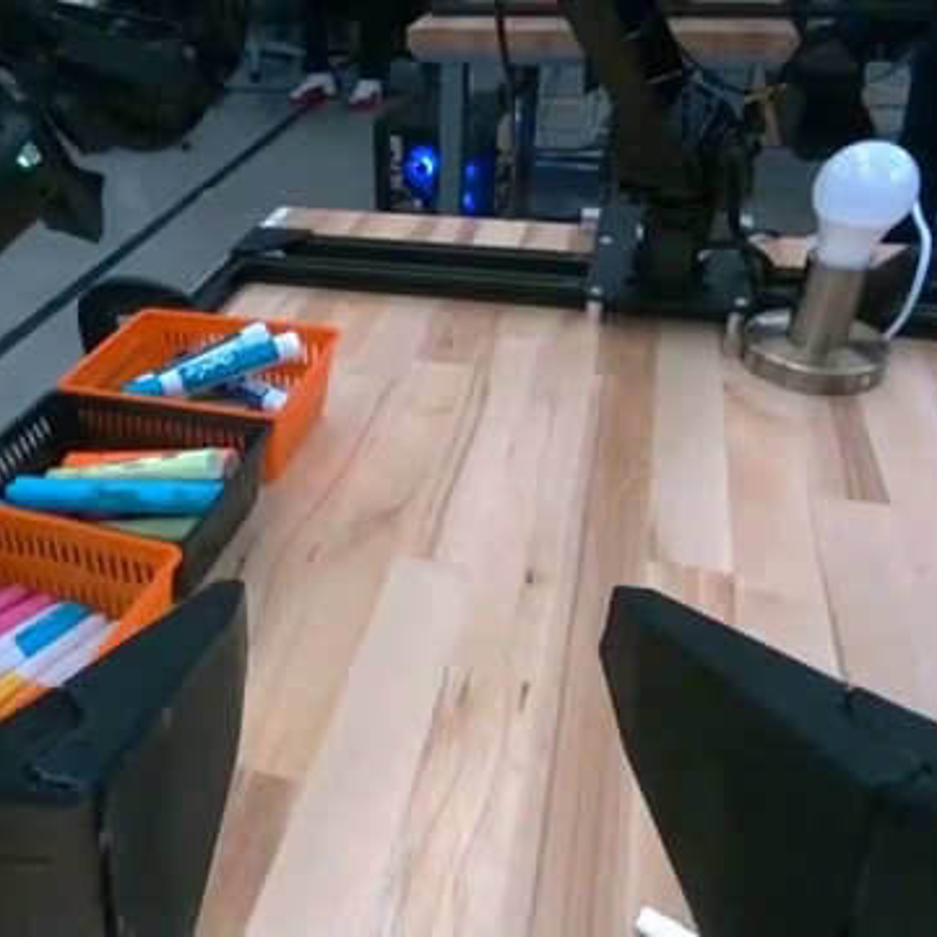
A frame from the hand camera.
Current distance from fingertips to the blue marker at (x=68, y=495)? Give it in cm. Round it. 38 cm.
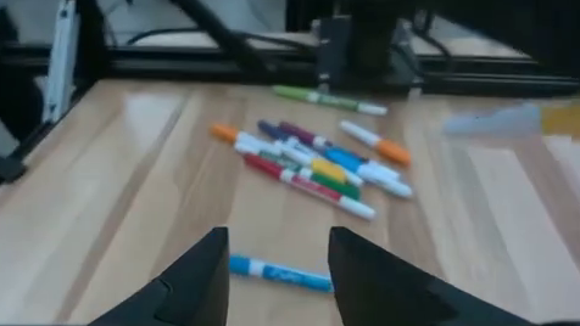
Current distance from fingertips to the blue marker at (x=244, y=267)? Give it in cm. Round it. 19 cm.
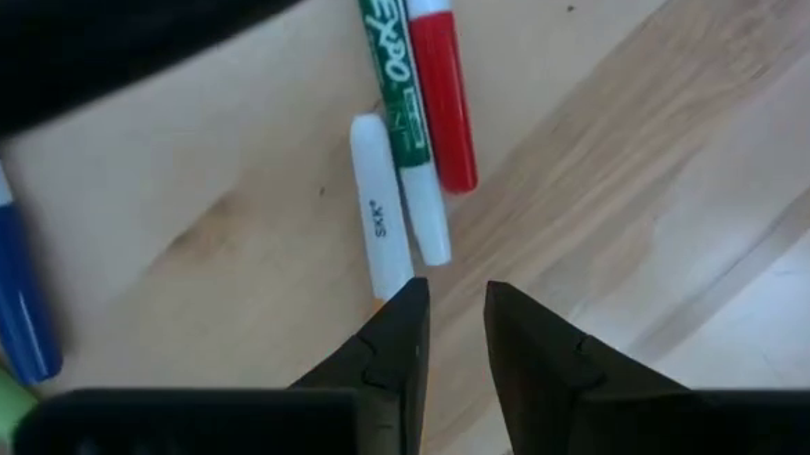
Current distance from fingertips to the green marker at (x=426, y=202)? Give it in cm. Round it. 3 cm.
